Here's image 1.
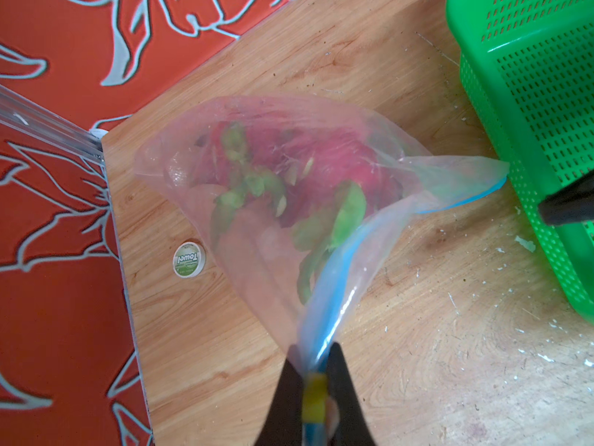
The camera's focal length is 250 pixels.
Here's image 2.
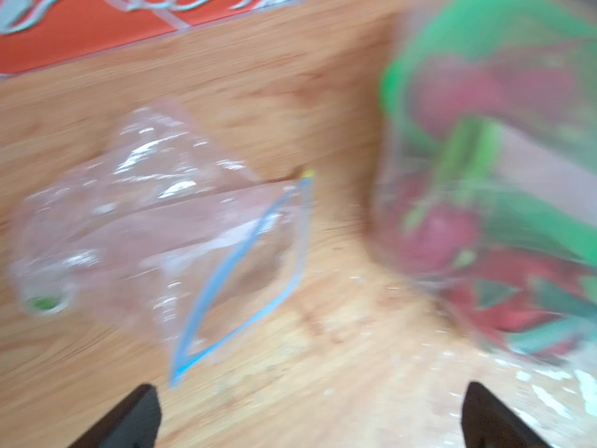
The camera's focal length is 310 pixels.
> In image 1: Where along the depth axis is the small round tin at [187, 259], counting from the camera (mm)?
368 mm
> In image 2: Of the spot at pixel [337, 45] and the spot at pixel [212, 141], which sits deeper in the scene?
the spot at pixel [337, 45]
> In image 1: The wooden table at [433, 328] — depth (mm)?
254 mm
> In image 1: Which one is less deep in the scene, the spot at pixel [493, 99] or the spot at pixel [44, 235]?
the spot at pixel [493, 99]
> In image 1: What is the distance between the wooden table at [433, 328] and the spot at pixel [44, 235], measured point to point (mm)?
507 mm
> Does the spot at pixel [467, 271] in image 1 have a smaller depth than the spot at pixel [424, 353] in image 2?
yep
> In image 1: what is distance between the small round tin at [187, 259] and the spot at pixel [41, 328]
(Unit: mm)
166 mm
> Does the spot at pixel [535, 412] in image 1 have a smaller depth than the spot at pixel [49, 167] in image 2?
yep
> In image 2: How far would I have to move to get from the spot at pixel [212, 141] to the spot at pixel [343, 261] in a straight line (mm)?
216 mm
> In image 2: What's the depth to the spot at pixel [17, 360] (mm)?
306 mm
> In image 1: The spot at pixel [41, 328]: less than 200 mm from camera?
nope
